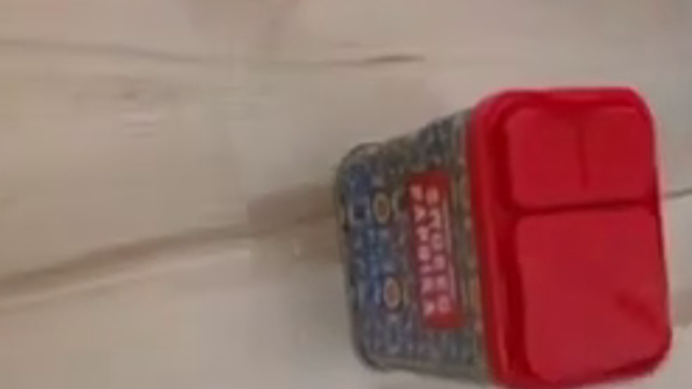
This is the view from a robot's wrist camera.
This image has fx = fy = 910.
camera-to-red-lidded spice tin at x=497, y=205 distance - 189 millimeters.
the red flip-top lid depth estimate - 192 millimeters.
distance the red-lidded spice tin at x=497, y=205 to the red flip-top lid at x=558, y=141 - 20 millimeters.
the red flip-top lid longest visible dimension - 63 millimeters.
